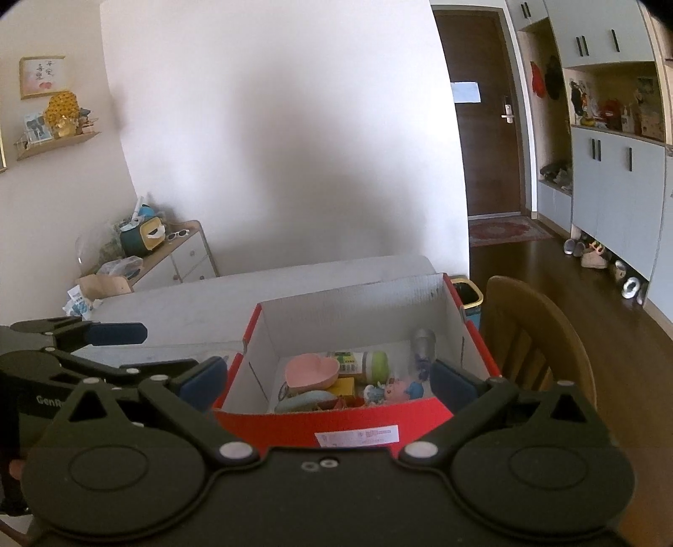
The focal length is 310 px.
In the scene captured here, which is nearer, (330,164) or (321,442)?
(321,442)

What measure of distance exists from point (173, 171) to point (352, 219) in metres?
0.909

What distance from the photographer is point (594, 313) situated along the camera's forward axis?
4.382ft

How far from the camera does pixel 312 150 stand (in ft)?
4.074

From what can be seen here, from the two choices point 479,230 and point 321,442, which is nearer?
point 321,442

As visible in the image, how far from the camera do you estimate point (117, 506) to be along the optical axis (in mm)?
34

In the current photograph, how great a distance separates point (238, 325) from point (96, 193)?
44.56 inches

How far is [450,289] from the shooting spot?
1.252ft

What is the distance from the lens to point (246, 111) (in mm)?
1172

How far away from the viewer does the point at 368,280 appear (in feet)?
2.184

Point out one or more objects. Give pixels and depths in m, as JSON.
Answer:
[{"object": "box label", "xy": [357, 436], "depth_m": 0.265}]

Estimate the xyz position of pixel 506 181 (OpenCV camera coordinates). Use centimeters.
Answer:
(168.7, -102.6, 253.3)

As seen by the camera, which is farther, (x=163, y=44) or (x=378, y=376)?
(x=163, y=44)

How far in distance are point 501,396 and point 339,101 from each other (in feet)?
4.334

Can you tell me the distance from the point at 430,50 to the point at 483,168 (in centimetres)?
184.1

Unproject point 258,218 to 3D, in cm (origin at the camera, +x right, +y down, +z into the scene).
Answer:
(-33.4, -33.1, 142.0)

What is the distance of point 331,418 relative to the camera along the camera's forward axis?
0.827ft

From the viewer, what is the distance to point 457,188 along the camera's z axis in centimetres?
125.3
